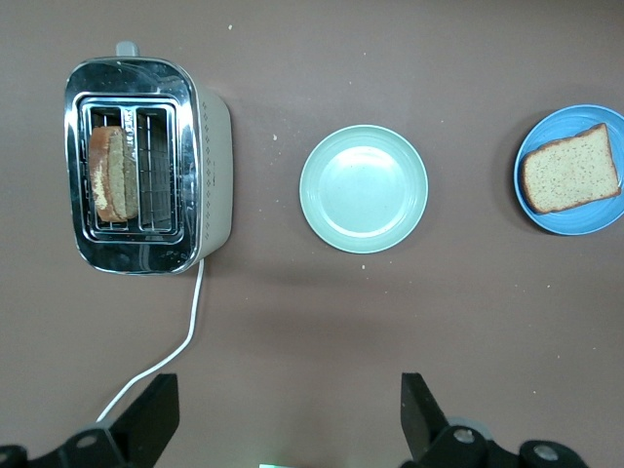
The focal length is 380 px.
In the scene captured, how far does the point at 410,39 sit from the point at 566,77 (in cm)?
24.9

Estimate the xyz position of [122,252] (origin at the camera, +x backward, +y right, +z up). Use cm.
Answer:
(-44.3, -22.8, -1.6)

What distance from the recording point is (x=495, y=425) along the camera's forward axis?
670 millimetres

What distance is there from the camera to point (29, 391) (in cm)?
67.3

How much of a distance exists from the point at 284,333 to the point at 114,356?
304 mm

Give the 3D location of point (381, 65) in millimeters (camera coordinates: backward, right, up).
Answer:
(-580, 102, 266)

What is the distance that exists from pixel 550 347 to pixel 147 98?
0.721 metres

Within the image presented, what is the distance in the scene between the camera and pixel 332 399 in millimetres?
667

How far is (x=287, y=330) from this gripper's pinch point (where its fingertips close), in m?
0.494

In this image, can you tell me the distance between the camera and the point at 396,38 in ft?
1.883

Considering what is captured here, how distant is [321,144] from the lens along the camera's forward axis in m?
0.575

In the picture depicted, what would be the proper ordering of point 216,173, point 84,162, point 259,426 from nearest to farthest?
point 84,162 < point 216,173 < point 259,426

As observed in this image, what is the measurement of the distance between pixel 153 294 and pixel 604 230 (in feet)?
2.484

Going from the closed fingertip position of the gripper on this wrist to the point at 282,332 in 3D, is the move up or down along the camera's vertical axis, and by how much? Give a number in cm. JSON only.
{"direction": "down", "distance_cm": 10.1}

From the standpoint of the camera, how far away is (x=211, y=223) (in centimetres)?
48.7

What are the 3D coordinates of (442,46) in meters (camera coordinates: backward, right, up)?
(-0.575, 0.194, 0.294)

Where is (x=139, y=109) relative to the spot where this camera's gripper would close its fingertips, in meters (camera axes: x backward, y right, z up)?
(-0.256, -0.186, 0.206)

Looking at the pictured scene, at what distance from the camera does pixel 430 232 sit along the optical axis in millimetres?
618

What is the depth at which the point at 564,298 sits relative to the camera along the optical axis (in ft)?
2.073

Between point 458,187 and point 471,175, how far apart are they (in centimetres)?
2.8

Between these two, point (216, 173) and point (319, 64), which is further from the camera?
point (319, 64)

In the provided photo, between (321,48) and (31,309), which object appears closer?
(321,48)

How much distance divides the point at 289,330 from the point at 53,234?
428 millimetres

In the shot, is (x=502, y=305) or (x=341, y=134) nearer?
(x=341, y=134)

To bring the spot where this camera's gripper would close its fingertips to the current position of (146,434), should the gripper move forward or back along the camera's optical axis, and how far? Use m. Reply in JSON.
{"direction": "back", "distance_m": 0.042}

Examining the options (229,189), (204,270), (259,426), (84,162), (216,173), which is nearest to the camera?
(84,162)

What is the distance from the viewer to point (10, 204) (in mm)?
621
